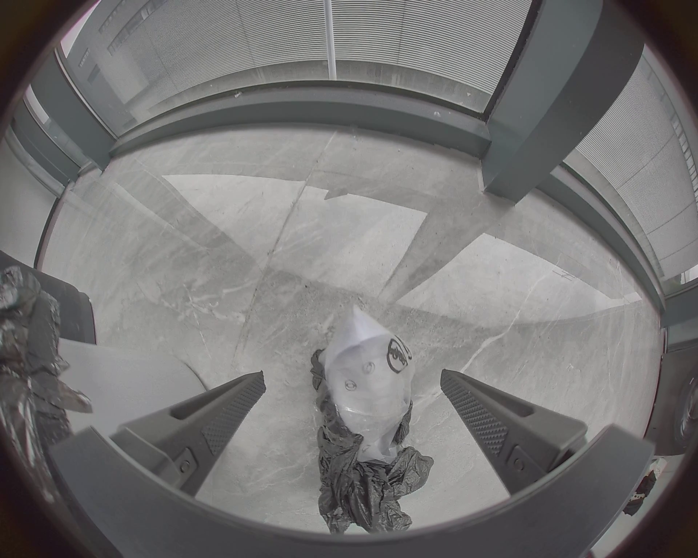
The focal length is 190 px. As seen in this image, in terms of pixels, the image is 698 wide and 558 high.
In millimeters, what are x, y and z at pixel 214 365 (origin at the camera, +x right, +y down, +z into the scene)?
(-333, 213, 379)

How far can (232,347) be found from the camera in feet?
1.287

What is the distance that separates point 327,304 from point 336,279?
0.060 meters

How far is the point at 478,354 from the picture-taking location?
14.28 inches

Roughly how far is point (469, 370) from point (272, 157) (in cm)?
86.7

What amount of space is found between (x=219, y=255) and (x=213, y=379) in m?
0.330

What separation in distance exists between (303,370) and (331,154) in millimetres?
638

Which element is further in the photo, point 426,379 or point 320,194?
point 320,194

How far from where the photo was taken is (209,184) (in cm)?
55.0

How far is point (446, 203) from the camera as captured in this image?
1.581 ft

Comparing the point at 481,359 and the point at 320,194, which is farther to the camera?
the point at 320,194

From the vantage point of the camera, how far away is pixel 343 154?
54.8 cm

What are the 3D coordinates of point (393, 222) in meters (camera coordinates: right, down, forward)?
(0.115, -0.145, 0.467)

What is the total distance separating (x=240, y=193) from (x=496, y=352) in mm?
854

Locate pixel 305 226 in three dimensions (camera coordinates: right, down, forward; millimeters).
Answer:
(-113, -139, 476)

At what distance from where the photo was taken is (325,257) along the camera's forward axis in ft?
1.469

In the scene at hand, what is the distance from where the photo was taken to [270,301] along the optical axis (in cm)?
42.2

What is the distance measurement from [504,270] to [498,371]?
0.260m

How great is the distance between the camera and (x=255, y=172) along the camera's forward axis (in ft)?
1.804

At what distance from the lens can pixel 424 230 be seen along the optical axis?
457 millimetres
